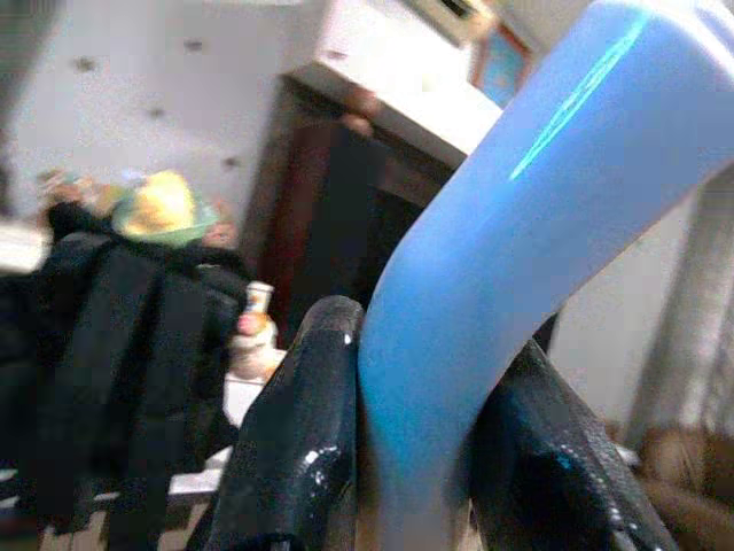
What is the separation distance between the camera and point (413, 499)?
6.9 centimetres

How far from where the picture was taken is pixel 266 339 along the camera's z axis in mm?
645

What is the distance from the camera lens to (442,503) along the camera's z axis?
7.0 centimetres

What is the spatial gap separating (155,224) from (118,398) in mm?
165

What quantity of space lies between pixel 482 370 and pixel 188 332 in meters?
0.419

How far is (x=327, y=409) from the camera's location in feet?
0.184

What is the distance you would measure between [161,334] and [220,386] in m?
0.160

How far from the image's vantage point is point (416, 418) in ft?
0.212

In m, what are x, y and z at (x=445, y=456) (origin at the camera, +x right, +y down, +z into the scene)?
(0.011, 0.027, 0.067)

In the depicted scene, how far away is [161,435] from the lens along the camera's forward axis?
1.378 ft

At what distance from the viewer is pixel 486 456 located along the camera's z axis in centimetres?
6.4

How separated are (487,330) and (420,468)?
0.076 ft

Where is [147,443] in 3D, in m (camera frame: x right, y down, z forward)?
(-0.196, 0.154, 0.413)

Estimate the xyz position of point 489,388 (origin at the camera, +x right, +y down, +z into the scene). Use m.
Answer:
(0.017, 0.016, 0.064)

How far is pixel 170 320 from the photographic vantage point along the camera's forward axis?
1.412ft

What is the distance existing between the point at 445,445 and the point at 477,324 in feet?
0.063

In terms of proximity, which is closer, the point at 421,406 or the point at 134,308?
the point at 421,406

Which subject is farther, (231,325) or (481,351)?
(231,325)

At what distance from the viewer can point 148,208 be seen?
0.442 meters

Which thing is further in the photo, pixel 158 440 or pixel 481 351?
pixel 158 440
